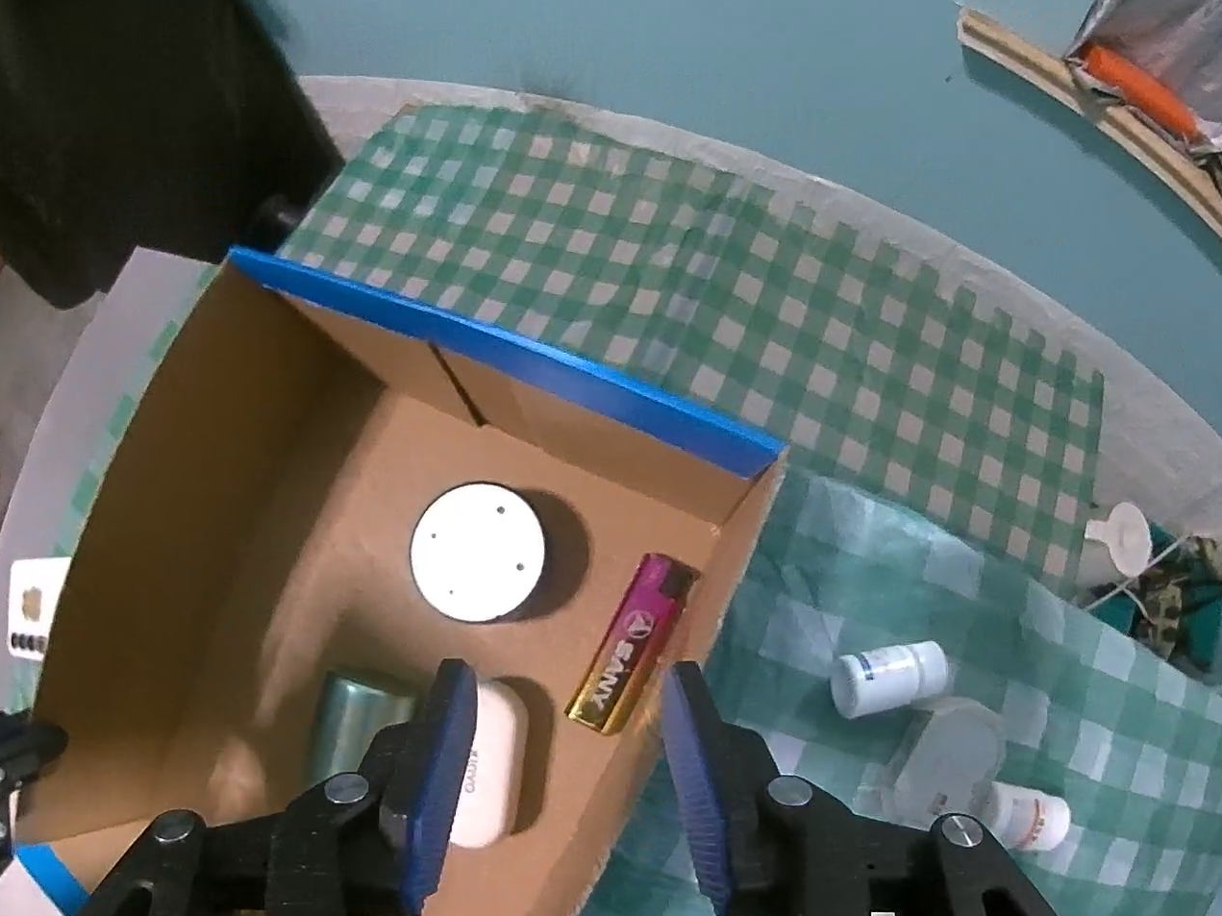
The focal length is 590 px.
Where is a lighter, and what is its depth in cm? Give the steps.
Location: (630, 644)
Edges: (591, 729), (674, 560)
Size in pixels = √((674 - 591)² + (729 - 560)²) = 188 px
Physical size ≈ 8.0 cm
Depth = focal length · physical size / size in pixels = 590 · 8.0 / 188 = 25.1 cm
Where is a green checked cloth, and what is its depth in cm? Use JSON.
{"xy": [786, 312], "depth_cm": 62.6}
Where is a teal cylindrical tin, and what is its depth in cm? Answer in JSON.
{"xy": [359, 711], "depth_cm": 22.2}
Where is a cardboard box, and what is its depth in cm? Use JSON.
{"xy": [210, 524], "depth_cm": 25.2}
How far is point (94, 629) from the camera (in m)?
0.20
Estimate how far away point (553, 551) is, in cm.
26.7
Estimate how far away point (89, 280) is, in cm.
74.3
